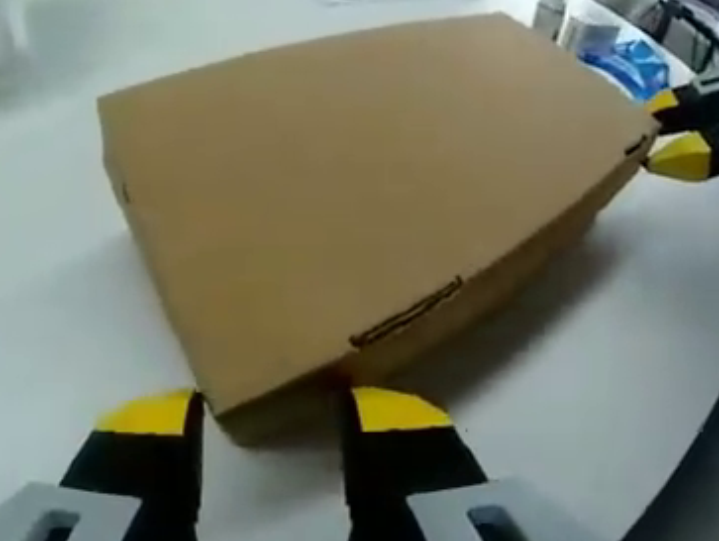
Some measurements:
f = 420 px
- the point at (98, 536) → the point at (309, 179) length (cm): 11.7
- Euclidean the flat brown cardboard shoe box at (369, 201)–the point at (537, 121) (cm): 10.4
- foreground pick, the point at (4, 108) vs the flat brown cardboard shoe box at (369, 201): flat brown cardboard shoe box at (369, 201)
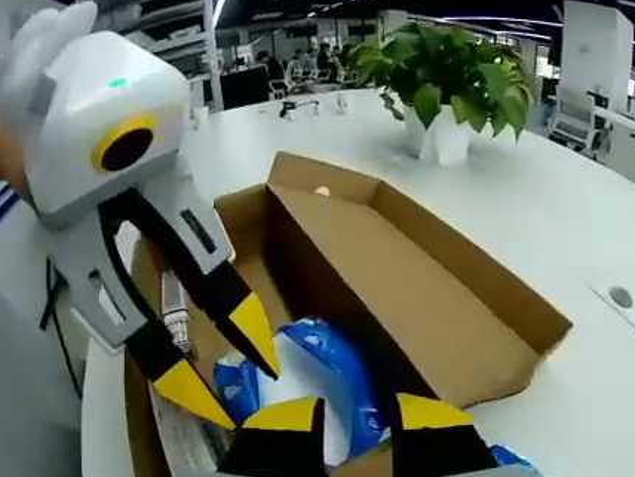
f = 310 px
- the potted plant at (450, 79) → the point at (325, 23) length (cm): 646.4
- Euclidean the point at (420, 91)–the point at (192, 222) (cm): 43.4
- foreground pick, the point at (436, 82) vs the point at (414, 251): point at (414, 251)
